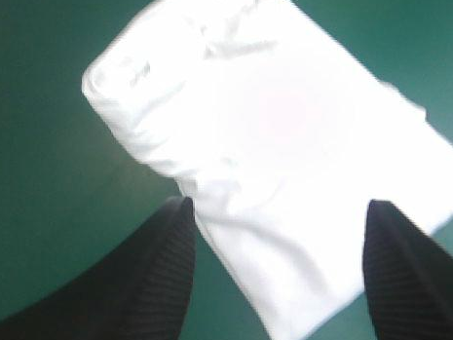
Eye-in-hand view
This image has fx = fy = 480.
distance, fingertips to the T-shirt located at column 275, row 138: 23.4 cm
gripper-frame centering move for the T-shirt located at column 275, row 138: left: 0.1 cm, down: 7.6 cm
